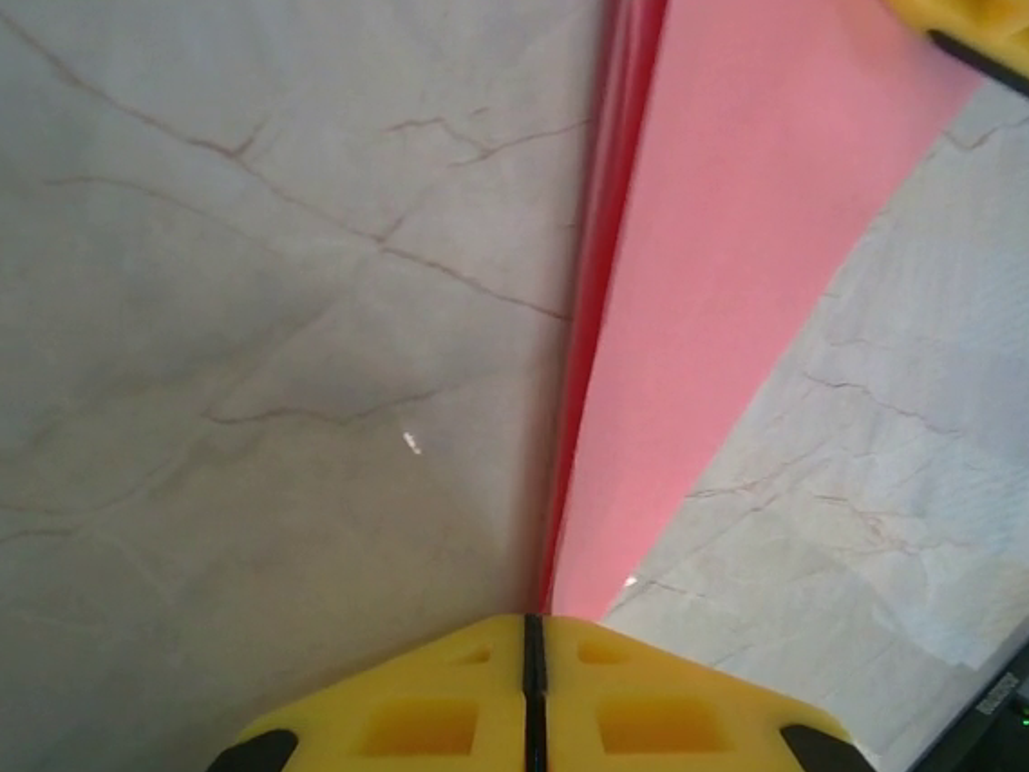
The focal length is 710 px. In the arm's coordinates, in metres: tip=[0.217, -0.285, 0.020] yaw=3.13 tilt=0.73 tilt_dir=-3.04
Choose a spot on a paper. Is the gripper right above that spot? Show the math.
Paper: pixel (736, 273)
Going straight down, the gripper lands at: (511, 634)
Error right in the picture ≈ 0.042 m
Error up in the picture ≈ 0.043 m
Picture right, in the arm's axes = (cos(yaw), sin(yaw)) = (cos(3.13), sin(3.13)) = (-1.000, 0.012)
Picture up, in the arm's axes = (-sin(yaw), cos(yaw)) = (-0.012, -1.000)
Move = error right · picture right + error up · picture up = 0.042 · (-1.000, 0.012) + 0.043 · (-0.012, -1.000) = (-0.043, -0.042) m
Target = tip + move = (0.217, -0.285) + (-0.043, -0.042) = (0.174, -0.327) m
Length of the move = √((-0.043)² + (-0.042)²) = 0.060 m
Lined up (within 0.02 m)? 0.060 ≥ 0.02, so no
